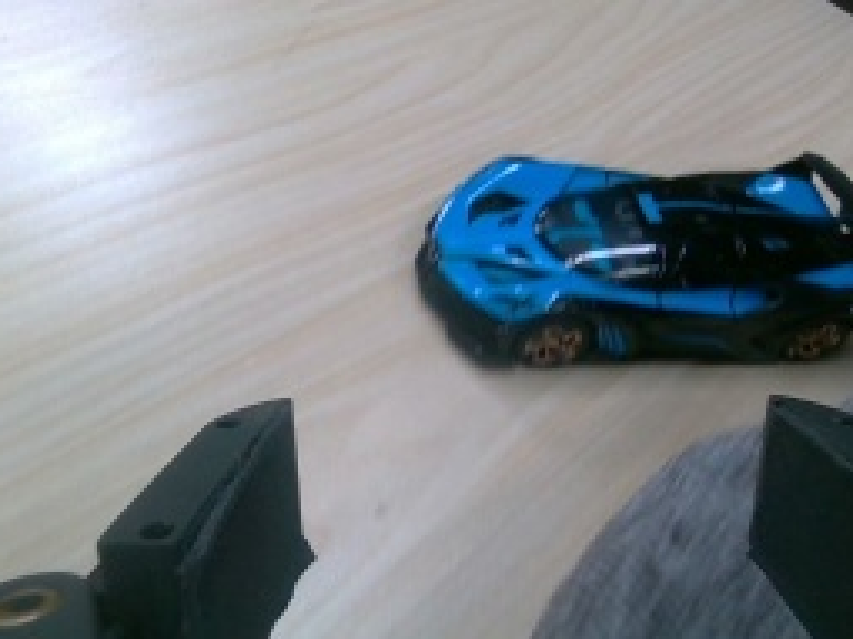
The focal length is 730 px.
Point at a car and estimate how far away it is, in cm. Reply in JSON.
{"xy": [583, 259], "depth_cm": 21.0}
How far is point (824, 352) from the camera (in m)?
0.243
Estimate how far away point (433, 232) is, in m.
0.216
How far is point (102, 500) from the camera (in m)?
0.166
